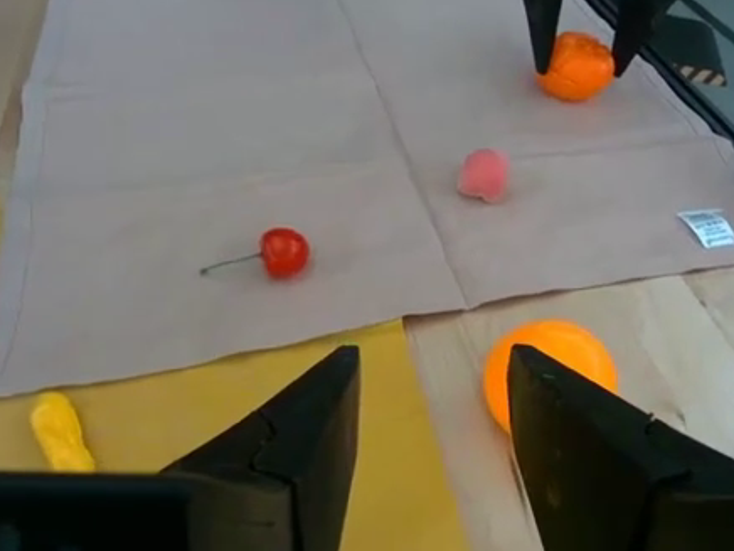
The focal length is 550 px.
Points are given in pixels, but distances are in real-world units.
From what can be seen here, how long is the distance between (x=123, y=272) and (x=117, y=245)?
0.019m

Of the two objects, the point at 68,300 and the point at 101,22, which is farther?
the point at 101,22

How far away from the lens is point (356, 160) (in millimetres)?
341

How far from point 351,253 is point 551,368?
21.0 centimetres

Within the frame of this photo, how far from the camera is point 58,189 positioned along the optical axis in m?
0.310

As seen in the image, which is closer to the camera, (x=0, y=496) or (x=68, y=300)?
(x=0, y=496)

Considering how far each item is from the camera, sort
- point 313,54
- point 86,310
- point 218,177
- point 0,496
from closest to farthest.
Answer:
point 0,496 → point 86,310 → point 218,177 → point 313,54

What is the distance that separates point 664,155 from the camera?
1.204ft

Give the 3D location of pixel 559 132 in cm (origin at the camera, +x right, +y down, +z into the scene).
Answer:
(13.4, -10.0, 37.5)

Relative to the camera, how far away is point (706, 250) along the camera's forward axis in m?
0.316

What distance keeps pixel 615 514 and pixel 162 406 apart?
0.212 m

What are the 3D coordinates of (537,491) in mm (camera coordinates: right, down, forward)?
(27, 34, 84)

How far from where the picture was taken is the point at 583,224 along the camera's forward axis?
1.052 ft

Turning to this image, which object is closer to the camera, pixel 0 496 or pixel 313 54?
pixel 0 496

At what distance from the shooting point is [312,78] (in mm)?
392

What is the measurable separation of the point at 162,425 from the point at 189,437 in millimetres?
13

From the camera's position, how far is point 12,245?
0.930ft

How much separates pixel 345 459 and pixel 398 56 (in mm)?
387

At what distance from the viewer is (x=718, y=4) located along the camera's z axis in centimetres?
239.6

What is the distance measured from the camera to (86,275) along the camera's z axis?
10.84 inches

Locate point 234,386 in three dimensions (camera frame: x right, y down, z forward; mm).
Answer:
(-59, 50, 245)

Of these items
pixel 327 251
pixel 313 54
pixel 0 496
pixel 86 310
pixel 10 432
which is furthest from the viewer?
pixel 313 54

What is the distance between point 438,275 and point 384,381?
0.070 meters
